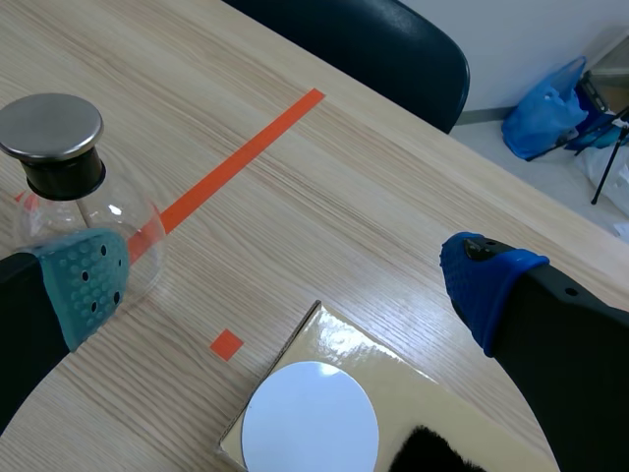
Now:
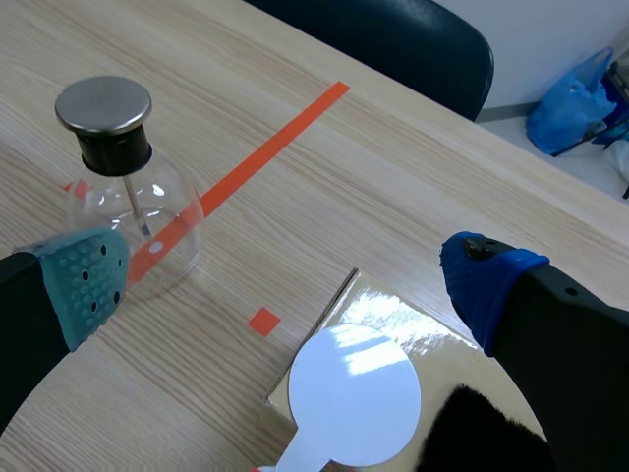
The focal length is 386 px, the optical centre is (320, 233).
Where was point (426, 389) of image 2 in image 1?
[384, 431]
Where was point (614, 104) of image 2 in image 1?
[586, 113]
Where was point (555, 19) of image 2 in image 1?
[533, 26]
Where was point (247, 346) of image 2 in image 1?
[208, 371]
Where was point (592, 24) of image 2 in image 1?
[567, 33]
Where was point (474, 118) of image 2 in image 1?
[449, 130]
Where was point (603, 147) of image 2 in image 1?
[575, 153]
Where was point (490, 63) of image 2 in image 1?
[466, 76]
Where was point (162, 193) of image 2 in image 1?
[119, 212]
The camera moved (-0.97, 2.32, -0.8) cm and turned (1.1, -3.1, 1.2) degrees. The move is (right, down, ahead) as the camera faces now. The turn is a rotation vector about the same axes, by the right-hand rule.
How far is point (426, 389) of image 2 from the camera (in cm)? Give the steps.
In image 1: (384, 431)
Lens distortion: small
Corrected for the turn = (384, 431) rotated by (-1.1, 3.1, -1.2) degrees = (411, 441)
Parallax in y = 441 - 389 = 52 px
Pixels from centre = 441 - 233 = 208 px
Depth = (focal length · move down - pixels from centre · move ahead) / parallax = (386 · 2.32 - 208 · (-0.8)) / 52 = (895.52 - (-166.4)) / 52 = 1061.92 / 52 = 20.4 cm
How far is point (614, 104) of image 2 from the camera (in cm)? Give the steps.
In image 1: (586, 113)
Lens distortion: too large to triangulate
Depth by eye ≈ 148.0 cm
